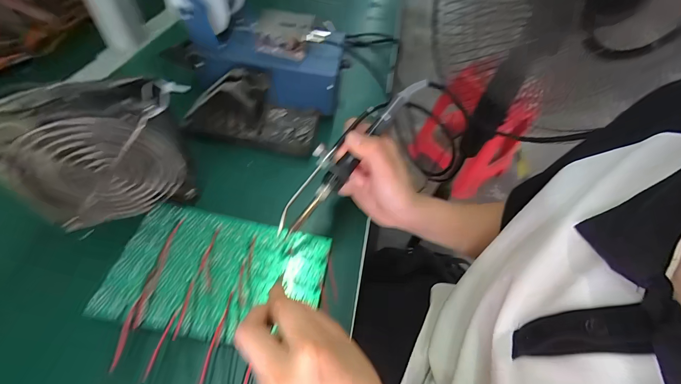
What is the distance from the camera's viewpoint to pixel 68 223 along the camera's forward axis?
0.882 feet

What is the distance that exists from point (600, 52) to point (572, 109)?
16.4cm

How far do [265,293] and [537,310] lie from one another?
0.688ft

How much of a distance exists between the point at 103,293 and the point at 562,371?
329 millimetres

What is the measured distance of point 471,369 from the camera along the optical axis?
0.264 meters

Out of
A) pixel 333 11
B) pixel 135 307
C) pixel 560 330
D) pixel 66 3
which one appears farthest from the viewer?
pixel 333 11

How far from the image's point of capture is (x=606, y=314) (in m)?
0.175

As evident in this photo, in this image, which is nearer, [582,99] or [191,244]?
[191,244]

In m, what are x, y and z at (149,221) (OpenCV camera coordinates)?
(-0.176, 0.027, 0.272)

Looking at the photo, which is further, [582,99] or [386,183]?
[582,99]

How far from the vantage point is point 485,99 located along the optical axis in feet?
1.739

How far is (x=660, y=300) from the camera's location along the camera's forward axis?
148 millimetres

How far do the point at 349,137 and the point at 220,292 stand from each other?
17.4 cm

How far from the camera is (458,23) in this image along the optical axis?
42.4 centimetres

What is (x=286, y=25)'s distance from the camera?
1.216 feet

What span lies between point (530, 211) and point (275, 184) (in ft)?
1.001

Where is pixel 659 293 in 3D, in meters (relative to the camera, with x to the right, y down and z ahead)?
(0.162, 0.052, 0.149)

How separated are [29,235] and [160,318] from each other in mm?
161

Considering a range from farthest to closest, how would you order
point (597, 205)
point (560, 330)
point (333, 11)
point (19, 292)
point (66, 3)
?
point (333, 11) → point (66, 3) → point (19, 292) → point (597, 205) → point (560, 330)

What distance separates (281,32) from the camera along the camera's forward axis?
1.222ft

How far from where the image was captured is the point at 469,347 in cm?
27.5

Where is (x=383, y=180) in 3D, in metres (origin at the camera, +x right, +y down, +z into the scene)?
(0.039, -0.010, 0.270)
